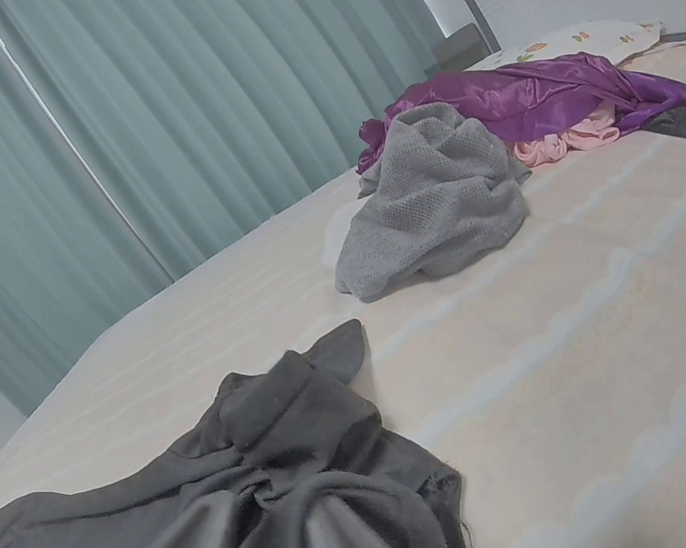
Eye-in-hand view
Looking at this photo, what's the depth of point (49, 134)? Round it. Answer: 114cm.
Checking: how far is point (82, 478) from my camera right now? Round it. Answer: 23cm.
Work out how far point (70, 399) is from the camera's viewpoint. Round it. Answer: 53cm.
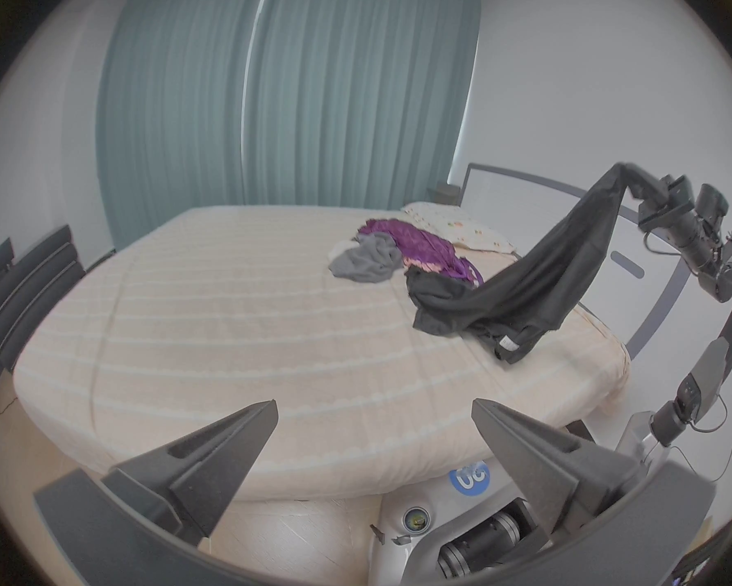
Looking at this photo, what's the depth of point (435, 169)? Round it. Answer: 165cm.
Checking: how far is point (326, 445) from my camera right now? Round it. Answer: 25cm.
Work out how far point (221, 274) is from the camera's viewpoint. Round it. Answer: 55cm.
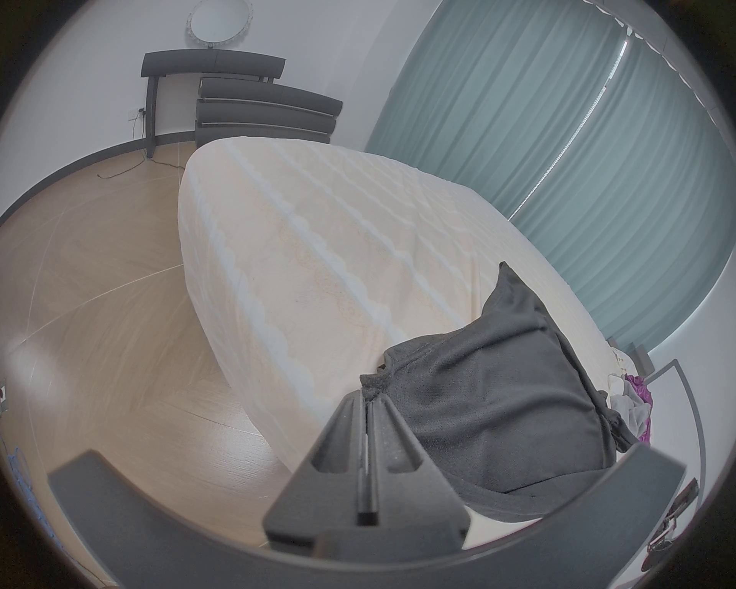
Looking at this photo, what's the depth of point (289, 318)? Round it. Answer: 13cm.
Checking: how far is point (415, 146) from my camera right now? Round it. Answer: 155cm.
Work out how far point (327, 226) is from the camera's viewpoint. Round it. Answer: 19cm.
